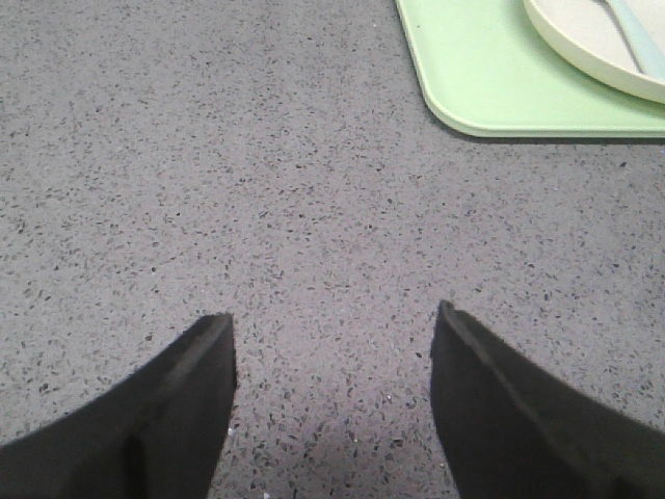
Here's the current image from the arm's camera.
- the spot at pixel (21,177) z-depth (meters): 0.25
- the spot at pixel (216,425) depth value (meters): 0.11
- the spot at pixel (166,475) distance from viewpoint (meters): 0.08
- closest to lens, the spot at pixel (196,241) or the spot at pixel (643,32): spot at pixel (196,241)
